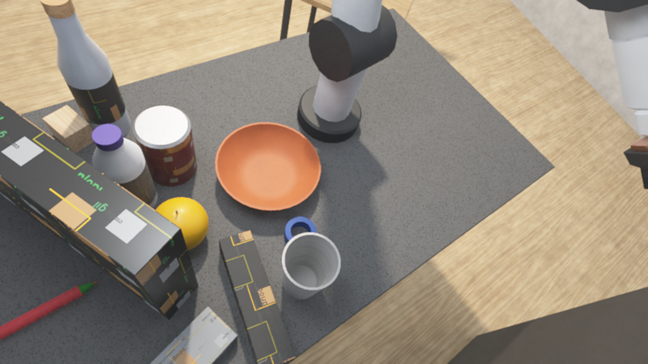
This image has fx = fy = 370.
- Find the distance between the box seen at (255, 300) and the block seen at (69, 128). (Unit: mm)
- about 377 millimetres
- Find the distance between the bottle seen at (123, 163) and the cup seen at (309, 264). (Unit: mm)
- about 282 millimetres
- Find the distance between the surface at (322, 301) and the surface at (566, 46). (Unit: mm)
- about 2419 millimetres
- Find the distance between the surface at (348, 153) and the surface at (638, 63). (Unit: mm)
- about 438 millimetres
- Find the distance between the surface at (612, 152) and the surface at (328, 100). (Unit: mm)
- about 1921 millimetres
